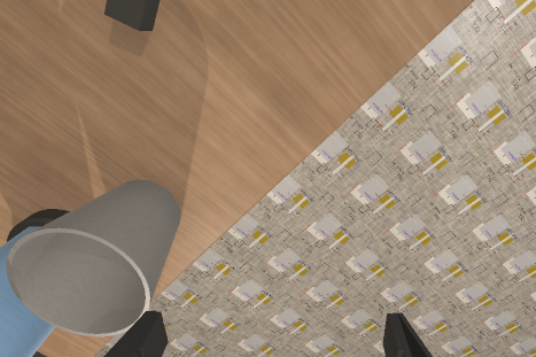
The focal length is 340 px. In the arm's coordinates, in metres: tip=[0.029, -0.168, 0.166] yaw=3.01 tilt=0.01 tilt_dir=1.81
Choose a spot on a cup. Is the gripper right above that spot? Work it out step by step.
Cup: pixel (91, 270)
Going straight down, the gripper lands at: (292, 144)
Error right in the image ≈ -0.165 m
Error up in the image ≈ -0.089 m
Image right, in the arm's axes = (cos(yaw), sin(yaw)) = (cos(3.01), sin(3.01)) = (-0.991, 0.131)
Image up, in the arm's axes = (-sin(yaw), cos(yaw)) = (-0.131, -0.991)
Move = error right × image right + error up × image up = -0.165 × (-0.991, 0.131) + (-0.089) × (-0.131, -0.991) = (0.175, 0.067) m
Target = tip + move = (0.029, -0.168) + (0.175, 0.067) = (0.204, -0.101) m
Distance to move = √(0.175² + 0.067²) = 0.187 m
Lined up (within 0.02 m)? 0.187 ≥ 0.02, so no
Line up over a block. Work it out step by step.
Block: pixel (131, 5)
Going straight down, the gripper lands at: (292, 144)
Error right in the image ≈ -0.103 m
Error up in the image ≈ 0.102 m
Image right, in the arm's axes = (cos(yaw), sin(yaw)) = (cos(3.01), sin(3.01)) = (-0.991, 0.131)
Image up, in the arm's axes = (-sin(yaw), cos(yaw)) = (-0.131, -0.991)
Move = error right × image right + error up × image up = -0.103 × (-0.991, 0.131) + 0.102 × (-0.131, -0.991) = (0.089, -0.115) m
Target = tip + move = (0.029, -0.168) + (0.089, -0.115) = (0.118, -0.283) m
Distance to move = √(0.089² + (-0.115)²) = 0.145 m
Lined up before moving (within 0.02 m)? 0.145 ≥ 0.02, so no
